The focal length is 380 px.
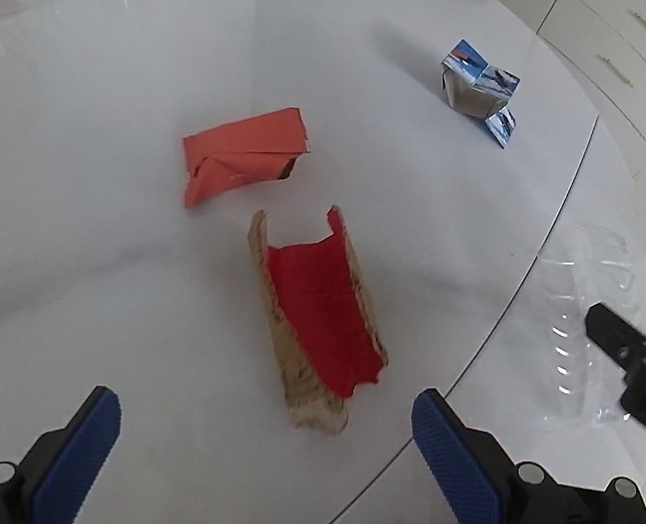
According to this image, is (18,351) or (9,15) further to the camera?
(9,15)

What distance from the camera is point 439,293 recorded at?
0.222 m

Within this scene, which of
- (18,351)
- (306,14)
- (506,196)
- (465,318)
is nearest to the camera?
(18,351)

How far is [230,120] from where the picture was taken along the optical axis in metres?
0.246

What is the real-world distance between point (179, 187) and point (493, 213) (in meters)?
0.212

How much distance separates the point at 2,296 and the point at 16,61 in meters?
0.259

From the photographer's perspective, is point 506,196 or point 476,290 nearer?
point 476,290

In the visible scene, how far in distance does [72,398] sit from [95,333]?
0.125 feet

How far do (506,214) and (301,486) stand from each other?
22.6 cm

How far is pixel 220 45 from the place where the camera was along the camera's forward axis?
280mm

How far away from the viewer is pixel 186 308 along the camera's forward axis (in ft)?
0.625

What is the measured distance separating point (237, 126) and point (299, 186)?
0.052m

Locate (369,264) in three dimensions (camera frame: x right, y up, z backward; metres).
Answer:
(0.027, -0.001, -0.221)

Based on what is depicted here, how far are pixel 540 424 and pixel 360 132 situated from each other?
0.230 metres

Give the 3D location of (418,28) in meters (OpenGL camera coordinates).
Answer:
(0.110, 0.247, -0.345)

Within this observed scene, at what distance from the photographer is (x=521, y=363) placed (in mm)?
215

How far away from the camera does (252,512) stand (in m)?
0.156

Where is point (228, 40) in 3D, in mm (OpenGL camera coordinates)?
(-73, 193, -284)

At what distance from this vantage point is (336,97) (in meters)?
0.272

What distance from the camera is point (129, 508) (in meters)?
0.143

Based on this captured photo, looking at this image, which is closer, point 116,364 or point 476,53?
point 116,364

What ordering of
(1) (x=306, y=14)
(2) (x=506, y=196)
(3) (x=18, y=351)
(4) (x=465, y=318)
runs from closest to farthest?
(3) (x=18, y=351), (4) (x=465, y=318), (2) (x=506, y=196), (1) (x=306, y=14)

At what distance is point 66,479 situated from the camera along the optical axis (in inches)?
2.42
